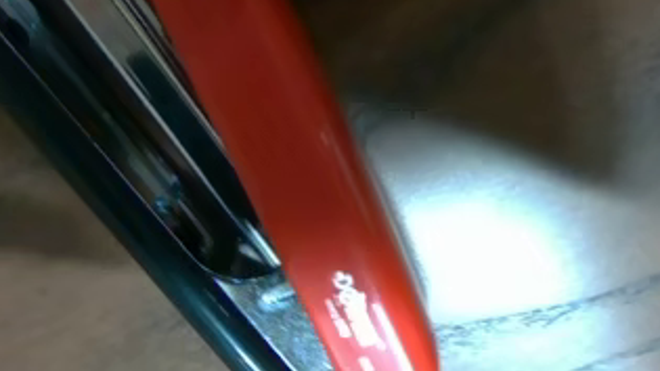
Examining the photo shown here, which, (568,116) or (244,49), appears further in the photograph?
(568,116)

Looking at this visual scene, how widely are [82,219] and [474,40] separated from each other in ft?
0.240

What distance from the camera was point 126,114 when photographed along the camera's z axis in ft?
0.354

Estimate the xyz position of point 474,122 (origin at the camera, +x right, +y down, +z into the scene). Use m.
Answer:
(0.025, -0.011, 0.117)

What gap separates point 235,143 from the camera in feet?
0.320

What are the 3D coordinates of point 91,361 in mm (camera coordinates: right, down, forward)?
(-44, 33, 137)

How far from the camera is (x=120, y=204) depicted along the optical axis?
4.17 inches

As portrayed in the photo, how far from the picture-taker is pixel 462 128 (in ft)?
0.385

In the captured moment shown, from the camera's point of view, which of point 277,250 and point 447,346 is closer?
point 277,250

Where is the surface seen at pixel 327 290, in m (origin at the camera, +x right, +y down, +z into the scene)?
(0.000, 0.016, 0.105)

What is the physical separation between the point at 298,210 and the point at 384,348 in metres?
0.027

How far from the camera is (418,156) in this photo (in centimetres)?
12.0

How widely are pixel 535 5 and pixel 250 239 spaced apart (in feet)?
0.195

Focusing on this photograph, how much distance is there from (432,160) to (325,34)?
2.8cm

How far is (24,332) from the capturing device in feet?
0.440

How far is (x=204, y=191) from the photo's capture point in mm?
109

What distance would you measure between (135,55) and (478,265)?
0.229 ft

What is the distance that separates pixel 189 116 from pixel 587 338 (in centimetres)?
9.0

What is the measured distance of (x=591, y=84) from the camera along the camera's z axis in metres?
0.114

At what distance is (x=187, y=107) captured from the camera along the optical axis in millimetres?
101
